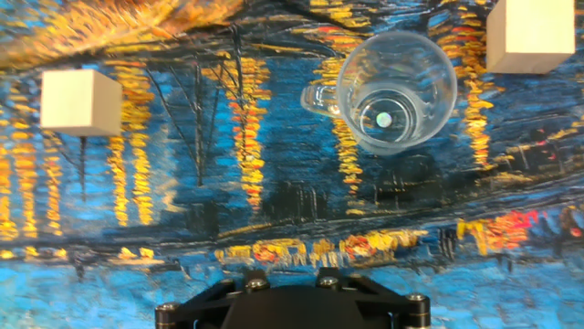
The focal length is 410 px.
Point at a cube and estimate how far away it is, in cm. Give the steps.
Location: (81, 100)
Edge pixels: (81, 69), (81, 136)
Apparent size = 136 - 69 = 67 px
Actual size ≈ 7.6 cm
Depth = focal length · actual size / apparent size = 410 · 7.6 / 67 = 46.5 cm
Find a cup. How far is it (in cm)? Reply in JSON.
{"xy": [395, 90], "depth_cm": 44.4}
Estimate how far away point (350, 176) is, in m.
0.45
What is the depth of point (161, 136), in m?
0.48
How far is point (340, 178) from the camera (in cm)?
45.0
